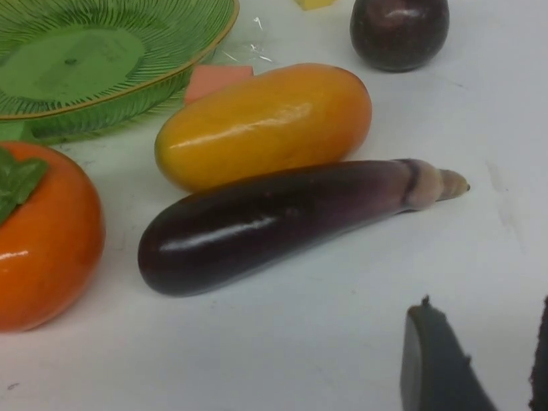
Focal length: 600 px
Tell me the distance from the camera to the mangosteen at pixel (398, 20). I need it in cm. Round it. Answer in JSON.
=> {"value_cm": 37}
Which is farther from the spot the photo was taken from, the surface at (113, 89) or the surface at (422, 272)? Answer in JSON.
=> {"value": "surface at (113, 89)"}
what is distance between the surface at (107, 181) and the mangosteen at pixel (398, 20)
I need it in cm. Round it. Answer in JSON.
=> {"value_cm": 20}
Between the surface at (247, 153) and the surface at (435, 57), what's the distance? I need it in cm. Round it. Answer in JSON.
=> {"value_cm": 19}
